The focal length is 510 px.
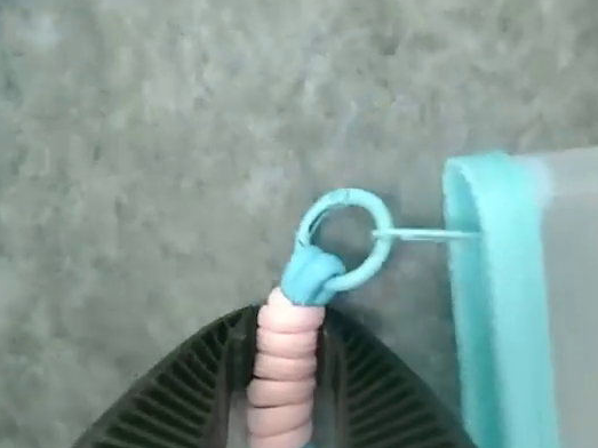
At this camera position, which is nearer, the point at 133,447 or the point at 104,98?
the point at 133,447

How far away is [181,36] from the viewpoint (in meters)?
0.12

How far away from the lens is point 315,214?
11.5 cm

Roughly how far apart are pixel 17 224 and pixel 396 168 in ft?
0.29

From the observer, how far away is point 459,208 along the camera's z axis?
0.11m

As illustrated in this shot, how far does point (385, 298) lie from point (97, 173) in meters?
0.07

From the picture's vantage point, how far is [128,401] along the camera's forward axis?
0.09 metres

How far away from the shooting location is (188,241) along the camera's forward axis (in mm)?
120

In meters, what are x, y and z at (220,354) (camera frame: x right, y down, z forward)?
(-0.016, 0.027, 0.107)

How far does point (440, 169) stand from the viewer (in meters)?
0.12

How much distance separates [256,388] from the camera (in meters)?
0.11

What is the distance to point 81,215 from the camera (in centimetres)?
12.1

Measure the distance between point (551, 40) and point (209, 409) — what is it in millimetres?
106

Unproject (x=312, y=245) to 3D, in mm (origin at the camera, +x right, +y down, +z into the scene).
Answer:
(3, 5, 119)

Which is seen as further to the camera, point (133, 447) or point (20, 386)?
point (20, 386)

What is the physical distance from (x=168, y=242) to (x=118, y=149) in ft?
0.08

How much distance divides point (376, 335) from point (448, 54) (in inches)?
2.59

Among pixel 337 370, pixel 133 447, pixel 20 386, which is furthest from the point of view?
pixel 20 386

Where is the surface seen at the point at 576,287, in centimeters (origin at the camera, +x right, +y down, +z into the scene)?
(6.4, 1.5, 11.7)

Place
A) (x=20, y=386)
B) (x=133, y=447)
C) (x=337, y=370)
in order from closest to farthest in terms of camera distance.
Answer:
1. (x=133, y=447)
2. (x=337, y=370)
3. (x=20, y=386)

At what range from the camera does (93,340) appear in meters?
0.12

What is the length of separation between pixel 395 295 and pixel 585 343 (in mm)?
46

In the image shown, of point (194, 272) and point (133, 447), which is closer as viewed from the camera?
point (133, 447)
